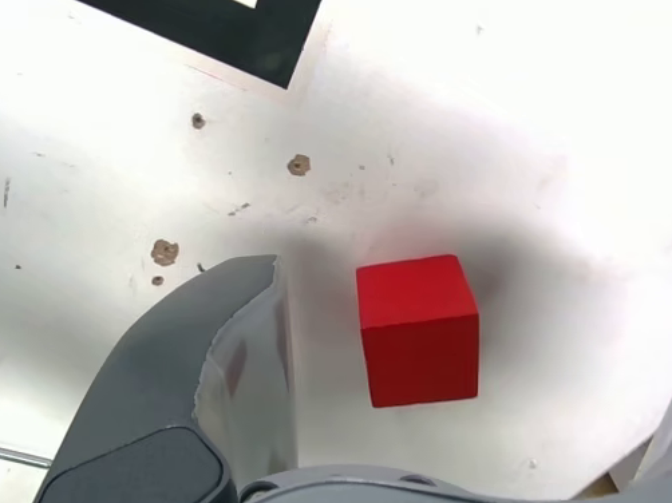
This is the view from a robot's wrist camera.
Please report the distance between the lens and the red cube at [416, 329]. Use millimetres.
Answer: Approximately 175 millimetres.
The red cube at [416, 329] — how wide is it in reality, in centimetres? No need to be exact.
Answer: I'd put it at 4 centimetres.
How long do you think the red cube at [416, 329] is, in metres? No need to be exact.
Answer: Probably 0.05 metres.
